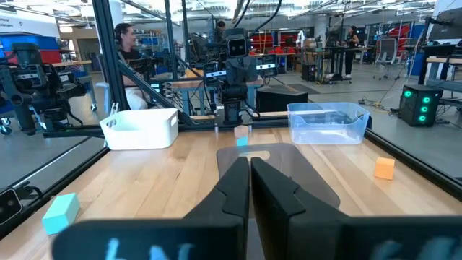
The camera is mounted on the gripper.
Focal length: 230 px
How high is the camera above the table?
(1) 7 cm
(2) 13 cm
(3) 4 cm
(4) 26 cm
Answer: (4)
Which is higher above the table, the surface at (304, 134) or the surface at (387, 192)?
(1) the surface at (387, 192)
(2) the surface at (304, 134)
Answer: (2)
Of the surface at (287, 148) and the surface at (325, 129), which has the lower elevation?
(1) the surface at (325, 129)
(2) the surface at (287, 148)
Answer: (1)
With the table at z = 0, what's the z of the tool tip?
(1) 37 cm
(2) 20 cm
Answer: (2)
